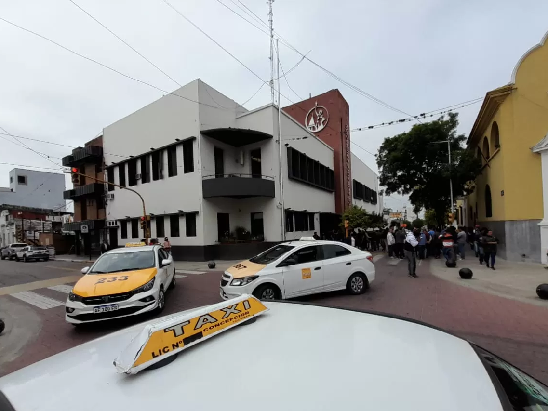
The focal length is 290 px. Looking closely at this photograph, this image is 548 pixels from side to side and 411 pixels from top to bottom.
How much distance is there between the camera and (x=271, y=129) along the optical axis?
20.6m

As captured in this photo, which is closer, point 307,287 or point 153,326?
point 153,326

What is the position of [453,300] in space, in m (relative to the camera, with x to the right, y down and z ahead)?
(4.62, 2.44, 7.39)

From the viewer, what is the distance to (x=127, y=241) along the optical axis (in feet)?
82.9

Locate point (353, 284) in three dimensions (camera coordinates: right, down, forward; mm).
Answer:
(2227, 2202, 8073)

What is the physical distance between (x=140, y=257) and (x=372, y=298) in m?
6.34

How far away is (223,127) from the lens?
68.9 feet

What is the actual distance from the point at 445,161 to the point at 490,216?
7.22 meters

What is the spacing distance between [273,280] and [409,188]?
24631 mm

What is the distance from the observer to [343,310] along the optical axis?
2.28 metres

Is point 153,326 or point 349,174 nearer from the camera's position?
point 153,326

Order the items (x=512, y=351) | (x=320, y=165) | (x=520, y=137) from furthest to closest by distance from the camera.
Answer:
1. (x=320, y=165)
2. (x=520, y=137)
3. (x=512, y=351)

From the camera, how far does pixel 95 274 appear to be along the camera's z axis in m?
6.98

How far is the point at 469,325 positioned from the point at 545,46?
547 inches

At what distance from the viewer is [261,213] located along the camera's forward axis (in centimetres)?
2088

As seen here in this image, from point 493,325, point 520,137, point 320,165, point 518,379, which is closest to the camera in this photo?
point 518,379

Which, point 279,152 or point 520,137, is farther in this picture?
point 279,152

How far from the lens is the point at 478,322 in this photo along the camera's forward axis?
5.74 m

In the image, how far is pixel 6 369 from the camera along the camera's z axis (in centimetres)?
482

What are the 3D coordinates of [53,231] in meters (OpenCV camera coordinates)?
(-29.94, 3.44, 40.19)

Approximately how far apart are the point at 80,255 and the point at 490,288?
35823mm

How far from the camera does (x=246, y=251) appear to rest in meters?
19.6

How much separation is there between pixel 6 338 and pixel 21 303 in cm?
374
